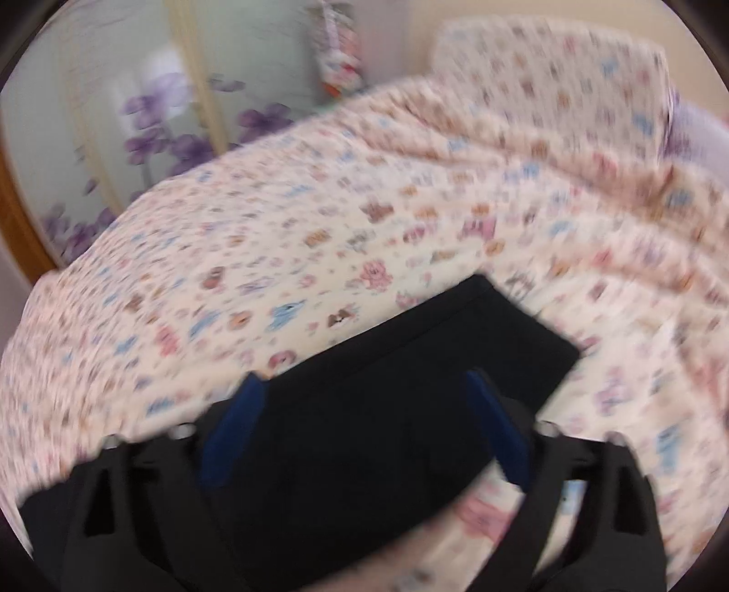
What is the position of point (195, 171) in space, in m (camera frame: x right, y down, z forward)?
(-0.509, -0.379, 0.669)

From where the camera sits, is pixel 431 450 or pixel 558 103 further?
pixel 558 103

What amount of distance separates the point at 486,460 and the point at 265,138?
83.9cm

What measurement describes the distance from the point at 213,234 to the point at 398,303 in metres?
0.356

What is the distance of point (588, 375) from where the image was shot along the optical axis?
6.54 inches

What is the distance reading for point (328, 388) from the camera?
0.200 m

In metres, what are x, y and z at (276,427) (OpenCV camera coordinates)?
(-0.066, 0.096, 0.187)

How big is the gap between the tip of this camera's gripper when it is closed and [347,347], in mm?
91

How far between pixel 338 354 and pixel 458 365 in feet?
0.300

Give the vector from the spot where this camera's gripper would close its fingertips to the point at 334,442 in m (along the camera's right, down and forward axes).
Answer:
(-0.022, 0.063, 0.045)

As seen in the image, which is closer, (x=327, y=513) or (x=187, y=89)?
(x=327, y=513)

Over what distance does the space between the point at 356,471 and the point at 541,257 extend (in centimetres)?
25.6

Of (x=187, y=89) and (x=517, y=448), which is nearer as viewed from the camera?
(x=517, y=448)

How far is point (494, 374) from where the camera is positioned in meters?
0.181

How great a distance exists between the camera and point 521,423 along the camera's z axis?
7.4 cm

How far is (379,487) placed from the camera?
0.151m

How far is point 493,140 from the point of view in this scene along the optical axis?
423 millimetres

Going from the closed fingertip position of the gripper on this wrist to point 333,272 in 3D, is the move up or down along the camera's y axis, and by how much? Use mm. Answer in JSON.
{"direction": "up", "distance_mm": 64}

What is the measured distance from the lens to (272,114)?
1415mm

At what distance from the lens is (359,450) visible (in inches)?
6.64

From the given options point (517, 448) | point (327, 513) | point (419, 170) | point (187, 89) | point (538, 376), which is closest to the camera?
point (517, 448)

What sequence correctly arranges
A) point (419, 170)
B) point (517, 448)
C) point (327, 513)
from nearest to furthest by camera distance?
point (517, 448), point (327, 513), point (419, 170)

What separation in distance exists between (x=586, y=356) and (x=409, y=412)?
6.11 inches

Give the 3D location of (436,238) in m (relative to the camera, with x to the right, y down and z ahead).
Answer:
(0.079, -0.065, 0.300)

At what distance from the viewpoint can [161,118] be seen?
3.495 ft

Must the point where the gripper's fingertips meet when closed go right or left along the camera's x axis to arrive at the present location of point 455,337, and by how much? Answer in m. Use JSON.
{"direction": "right", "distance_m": 0.067}

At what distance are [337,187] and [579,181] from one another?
395 millimetres
